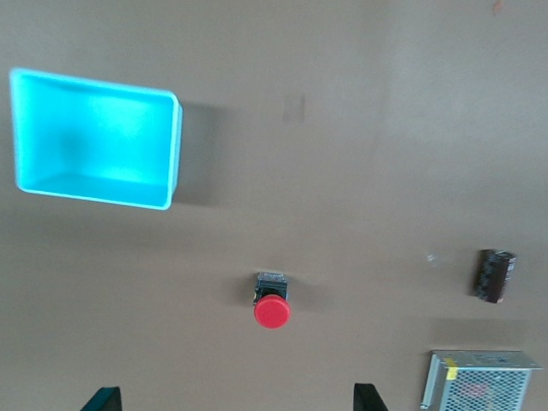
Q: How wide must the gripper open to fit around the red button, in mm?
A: 38
